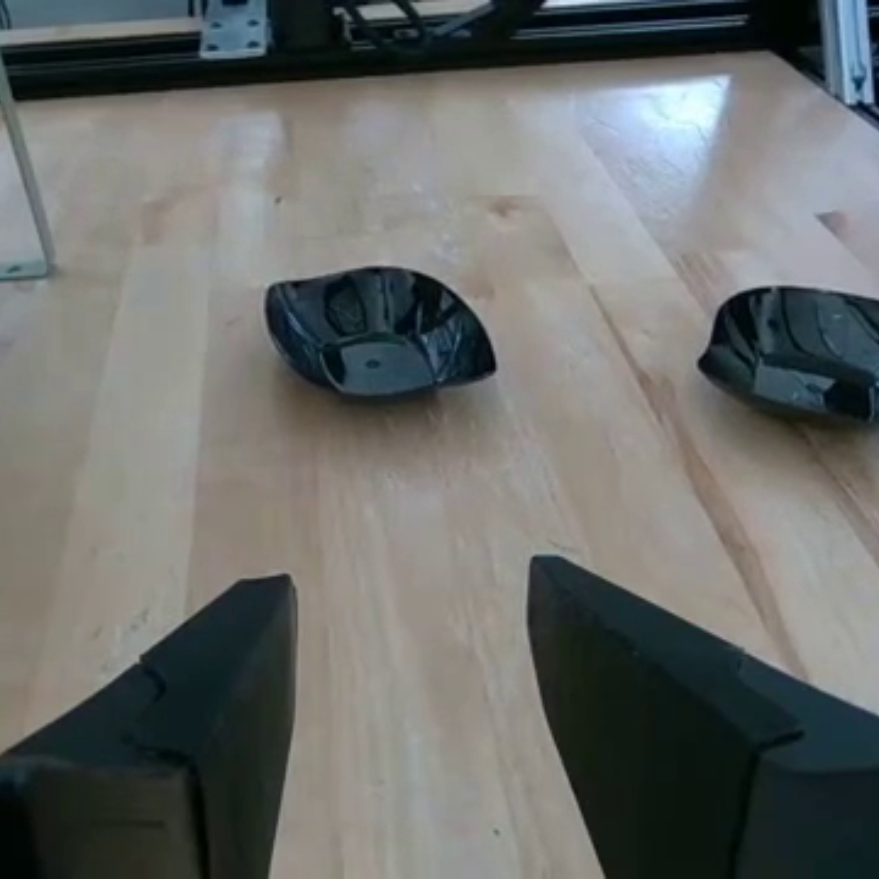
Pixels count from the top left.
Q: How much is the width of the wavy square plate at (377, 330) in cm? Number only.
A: 8.5
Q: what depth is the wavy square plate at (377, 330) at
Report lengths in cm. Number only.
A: 34.5
